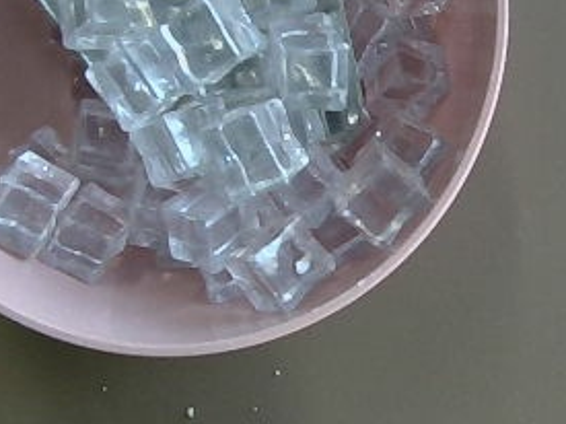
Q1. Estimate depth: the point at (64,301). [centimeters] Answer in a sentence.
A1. Seen from the camera, the point at (64,301) lies at a depth of 31.0 centimeters.

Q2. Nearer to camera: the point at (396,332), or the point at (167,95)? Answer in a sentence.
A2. Of the point at (396,332) and the point at (167,95), the lower depth value goes to the point at (167,95).

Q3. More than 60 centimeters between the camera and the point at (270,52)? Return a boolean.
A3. False

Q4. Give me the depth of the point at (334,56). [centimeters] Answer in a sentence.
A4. From the look of it, the point at (334,56) is 28.3 centimeters from the camera.

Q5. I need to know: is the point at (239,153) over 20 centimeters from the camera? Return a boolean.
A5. True

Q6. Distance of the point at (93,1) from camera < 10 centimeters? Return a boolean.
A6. False

